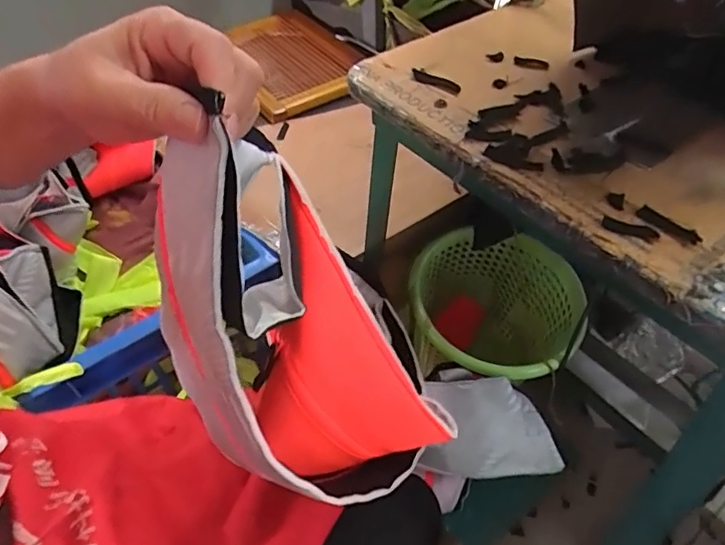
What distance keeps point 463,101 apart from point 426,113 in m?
0.036

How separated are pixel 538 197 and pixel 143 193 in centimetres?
67.5

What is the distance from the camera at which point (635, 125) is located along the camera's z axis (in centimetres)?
45.8

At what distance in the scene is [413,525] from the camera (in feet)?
1.764

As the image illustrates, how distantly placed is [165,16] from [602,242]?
29.8 centimetres

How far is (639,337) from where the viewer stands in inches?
42.60

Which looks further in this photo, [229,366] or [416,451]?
[416,451]

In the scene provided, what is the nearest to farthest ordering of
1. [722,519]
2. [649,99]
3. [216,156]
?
[216,156], [649,99], [722,519]

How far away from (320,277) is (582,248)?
7.42 inches

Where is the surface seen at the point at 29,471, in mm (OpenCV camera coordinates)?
(-206, 123, 334)

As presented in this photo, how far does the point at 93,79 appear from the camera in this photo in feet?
0.828

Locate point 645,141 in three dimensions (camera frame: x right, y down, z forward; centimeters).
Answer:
(22.8, -10.5, 43.6)

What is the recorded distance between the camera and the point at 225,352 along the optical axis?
0.874 ft

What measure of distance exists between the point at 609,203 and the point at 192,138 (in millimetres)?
297

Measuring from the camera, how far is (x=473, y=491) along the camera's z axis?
32.02 inches

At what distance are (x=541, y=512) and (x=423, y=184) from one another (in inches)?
23.52

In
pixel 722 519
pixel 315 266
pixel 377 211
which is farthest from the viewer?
pixel 722 519

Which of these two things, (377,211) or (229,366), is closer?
(229,366)

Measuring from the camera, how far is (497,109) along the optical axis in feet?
1.571

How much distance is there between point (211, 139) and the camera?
241 mm

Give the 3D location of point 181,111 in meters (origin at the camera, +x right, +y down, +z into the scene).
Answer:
(-0.080, -0.071, 0.239)

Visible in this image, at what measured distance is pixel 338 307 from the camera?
0.343 m
